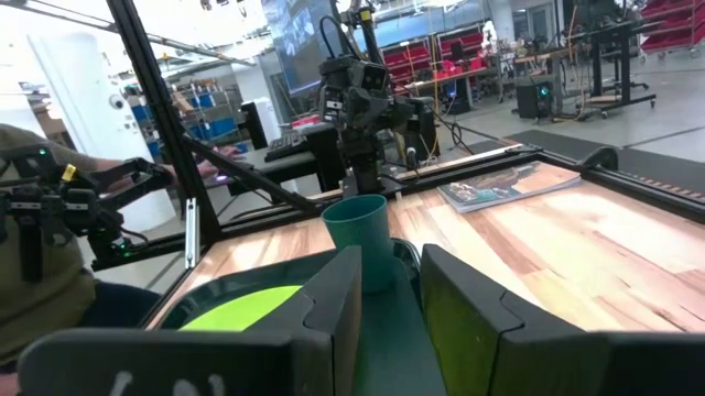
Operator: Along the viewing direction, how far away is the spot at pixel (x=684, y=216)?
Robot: Close to 43.9 cm.
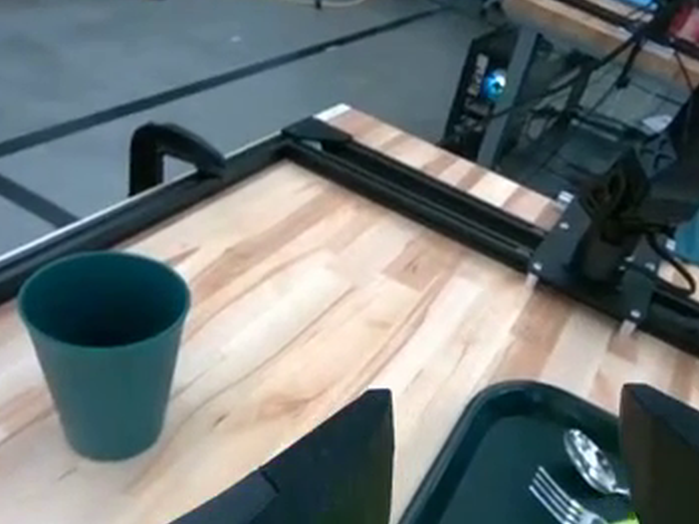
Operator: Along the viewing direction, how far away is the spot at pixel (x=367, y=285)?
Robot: Close to 59.7 cm.
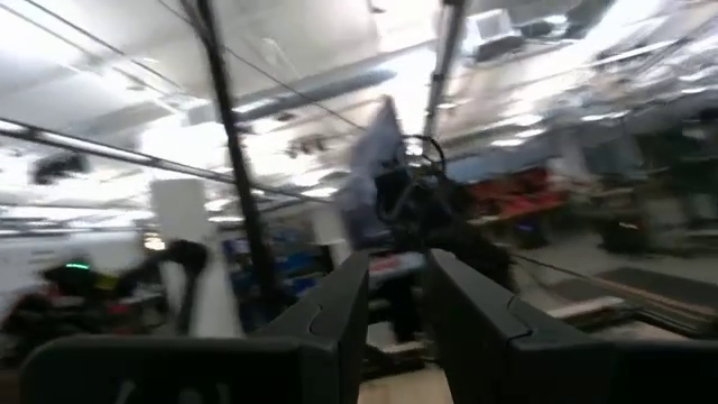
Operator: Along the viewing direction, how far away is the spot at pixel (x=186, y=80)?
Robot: Close to 350.3 cm.
